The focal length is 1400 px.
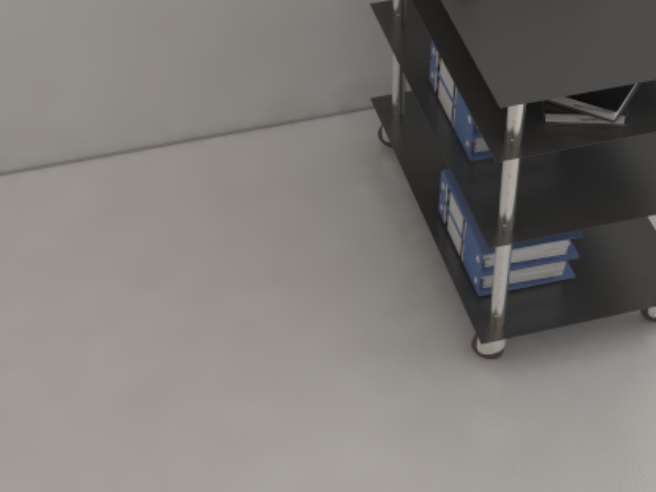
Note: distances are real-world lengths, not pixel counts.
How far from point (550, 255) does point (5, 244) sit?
1478mm

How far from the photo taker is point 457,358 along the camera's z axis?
3.50m

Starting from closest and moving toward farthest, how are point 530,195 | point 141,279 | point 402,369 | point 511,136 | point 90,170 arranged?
point 511,136, point 530,195, point 402,369, point 141,279, point 90,170

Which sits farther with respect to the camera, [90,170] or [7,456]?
[90,170]

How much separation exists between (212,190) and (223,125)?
251 millimetres

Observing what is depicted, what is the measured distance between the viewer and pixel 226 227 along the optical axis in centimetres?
386

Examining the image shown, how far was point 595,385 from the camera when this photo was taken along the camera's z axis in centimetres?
343

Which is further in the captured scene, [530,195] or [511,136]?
[530,195]

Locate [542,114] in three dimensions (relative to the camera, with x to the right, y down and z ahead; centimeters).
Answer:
(47, -29, 306)

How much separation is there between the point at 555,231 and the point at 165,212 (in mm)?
1224

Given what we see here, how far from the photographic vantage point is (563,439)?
3310mm

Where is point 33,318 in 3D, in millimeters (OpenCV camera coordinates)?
(-755, 188, 3637)

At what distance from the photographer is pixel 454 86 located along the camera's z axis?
3.35 metres

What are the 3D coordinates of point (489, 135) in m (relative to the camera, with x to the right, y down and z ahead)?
(0.35, -0.24, 3.02)

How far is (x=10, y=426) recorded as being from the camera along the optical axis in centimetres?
338

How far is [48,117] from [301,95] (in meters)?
0.73

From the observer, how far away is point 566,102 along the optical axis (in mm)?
3027

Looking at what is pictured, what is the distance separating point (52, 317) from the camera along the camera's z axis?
143 inches

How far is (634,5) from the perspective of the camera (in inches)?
122

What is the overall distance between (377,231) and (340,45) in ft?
1.91

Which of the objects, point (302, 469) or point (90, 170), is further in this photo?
point (90, 170)

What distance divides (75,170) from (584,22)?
1.64m

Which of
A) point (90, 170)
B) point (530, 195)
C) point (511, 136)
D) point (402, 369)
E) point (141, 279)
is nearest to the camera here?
point (511, 136)
